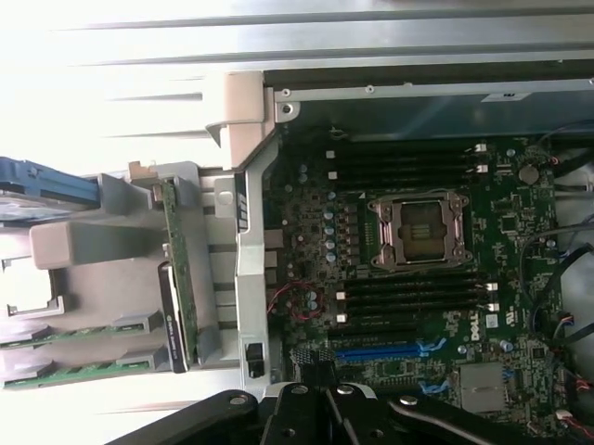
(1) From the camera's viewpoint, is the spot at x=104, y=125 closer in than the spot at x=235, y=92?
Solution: no
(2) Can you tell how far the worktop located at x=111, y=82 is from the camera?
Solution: 38.1 centimeters
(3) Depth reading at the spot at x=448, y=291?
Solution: 36.1 centimeters
